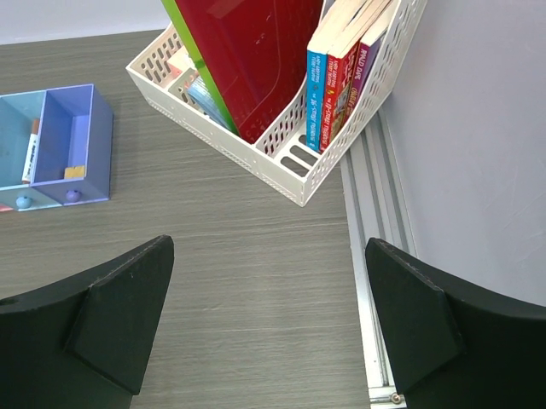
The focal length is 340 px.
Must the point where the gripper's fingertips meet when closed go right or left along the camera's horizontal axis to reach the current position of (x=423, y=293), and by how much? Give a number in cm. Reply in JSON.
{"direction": "right", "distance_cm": 4.4}

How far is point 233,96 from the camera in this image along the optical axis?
1.275 feet

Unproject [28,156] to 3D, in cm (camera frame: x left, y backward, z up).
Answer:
(40.0, -53.8, 7.8)

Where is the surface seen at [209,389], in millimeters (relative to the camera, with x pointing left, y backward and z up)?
(81, -415, -233)

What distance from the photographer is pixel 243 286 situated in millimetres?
458

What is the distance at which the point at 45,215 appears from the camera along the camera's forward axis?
51.4cm

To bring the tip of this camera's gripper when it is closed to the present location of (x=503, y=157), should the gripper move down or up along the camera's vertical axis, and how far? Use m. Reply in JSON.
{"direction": "up", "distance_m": 0.059}

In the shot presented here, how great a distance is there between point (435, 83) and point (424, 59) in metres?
0.05

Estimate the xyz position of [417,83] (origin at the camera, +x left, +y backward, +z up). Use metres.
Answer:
(-0.196, -0.453, 0.165)

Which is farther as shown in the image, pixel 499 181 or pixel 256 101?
pixel 256 101

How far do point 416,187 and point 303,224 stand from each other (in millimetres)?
176

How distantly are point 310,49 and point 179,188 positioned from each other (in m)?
0.29

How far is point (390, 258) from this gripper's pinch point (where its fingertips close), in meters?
0.05

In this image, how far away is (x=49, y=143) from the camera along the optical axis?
49.6 centimetres

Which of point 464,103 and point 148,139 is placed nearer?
point 464,103

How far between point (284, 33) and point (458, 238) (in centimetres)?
31.9

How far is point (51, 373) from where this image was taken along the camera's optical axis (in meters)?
0.07

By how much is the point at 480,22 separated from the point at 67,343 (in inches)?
15.00

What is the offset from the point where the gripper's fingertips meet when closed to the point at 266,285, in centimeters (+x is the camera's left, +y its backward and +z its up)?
(0.8, -30.7, -9.3)

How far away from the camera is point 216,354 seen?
0.43 metres

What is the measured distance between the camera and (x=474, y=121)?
0.33 m

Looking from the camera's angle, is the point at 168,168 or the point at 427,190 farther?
the point at 168,168

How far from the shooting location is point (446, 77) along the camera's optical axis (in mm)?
373

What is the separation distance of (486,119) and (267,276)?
1.027 feet

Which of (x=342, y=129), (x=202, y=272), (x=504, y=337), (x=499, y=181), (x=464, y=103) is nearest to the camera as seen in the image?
(x=504, y=337)

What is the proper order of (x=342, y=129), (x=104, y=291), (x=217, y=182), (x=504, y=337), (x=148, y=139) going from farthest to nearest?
(x=148, y=139) → (x=217, y=182) → (x=342, y=129) → (x=104, y=291) → (x=504, y=337)

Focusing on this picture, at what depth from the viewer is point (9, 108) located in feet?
1.72
